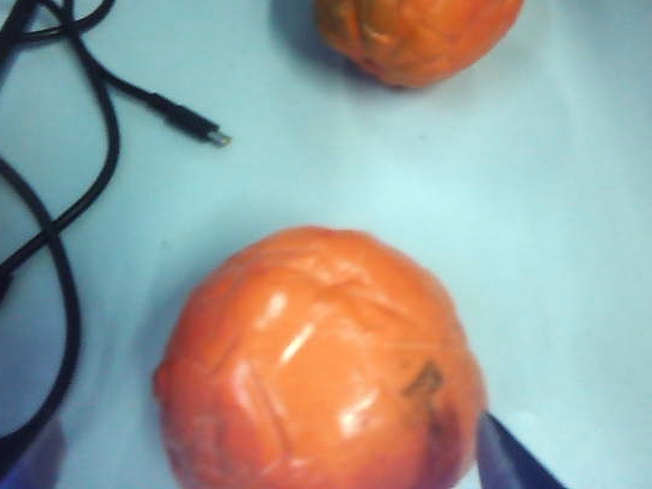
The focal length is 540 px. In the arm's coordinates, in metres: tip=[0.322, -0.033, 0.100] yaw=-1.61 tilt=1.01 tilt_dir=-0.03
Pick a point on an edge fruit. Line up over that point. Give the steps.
Edge fruit: pixel (320, 364)
Going straight down, the gripper lands at: (268, 425)
Gap right in the image ~ 0.010 m
Gap up in the image ~ 0.010 m
Image right, in the arm's axes = (cos(yaw), sin(yaw)) = (cos(-1.61), sin(-1.61)) = (-0.039, -0.999)
Image up, in the arm's axes = (-sin(yaw), cos(yaw)) = (0.999, -0.039)
Move = gap right * image right + gap up * image up = 0.010 * (-0.039, -0.999) + 0.010 * (0.999, -0.039) = (0.010, -0.010) m
Target = tip + move = (0.322, -0.033) + (0.010, -0.010) = (0.332, -0.043) m
Distance to move = sqrt(0.010**2 + (-0.010)**2) = 0.014 m
Lined up to begin with (within 0.02 m)? 0.014 < 0.02, so yes
